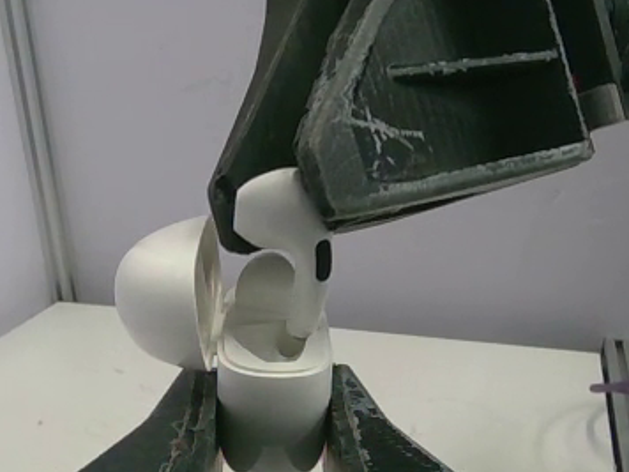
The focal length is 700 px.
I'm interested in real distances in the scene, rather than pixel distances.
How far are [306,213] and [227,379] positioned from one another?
0.103ft

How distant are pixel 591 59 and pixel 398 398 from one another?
1.794 ft

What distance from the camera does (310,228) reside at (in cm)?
11.5

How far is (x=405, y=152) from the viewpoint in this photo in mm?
129

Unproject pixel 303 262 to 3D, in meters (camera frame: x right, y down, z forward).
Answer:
(-0.002, 0.005, 0.118)

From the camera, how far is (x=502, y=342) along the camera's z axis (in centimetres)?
82.9

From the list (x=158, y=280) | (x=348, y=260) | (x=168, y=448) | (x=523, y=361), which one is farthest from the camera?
(x=348, y=260)

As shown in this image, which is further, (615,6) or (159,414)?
(615,6)

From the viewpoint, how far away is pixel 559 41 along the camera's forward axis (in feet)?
0.517

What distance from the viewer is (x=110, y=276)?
0.972m

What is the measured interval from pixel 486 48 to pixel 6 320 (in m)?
0.866

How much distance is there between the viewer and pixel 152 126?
2.916 ft

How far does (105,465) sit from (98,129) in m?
0.884

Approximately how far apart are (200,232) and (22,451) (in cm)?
56.8

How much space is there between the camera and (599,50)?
16.8 cm

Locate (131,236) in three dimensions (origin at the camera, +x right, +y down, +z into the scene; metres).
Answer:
(-0.251, 0.000, 0.942)

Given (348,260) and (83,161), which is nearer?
(348,260)

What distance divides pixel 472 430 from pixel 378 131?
1.792 feet

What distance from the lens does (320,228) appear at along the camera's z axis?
116mm

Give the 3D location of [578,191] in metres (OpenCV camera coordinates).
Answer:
(0.282, -0.046, 0.762)

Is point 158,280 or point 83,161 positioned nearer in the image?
point 158,280

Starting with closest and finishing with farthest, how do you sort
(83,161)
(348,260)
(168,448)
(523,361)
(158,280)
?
(168,448)
(158,280)
(523,361)
(348,260)
(83,161)

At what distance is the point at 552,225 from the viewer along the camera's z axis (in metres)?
0.779
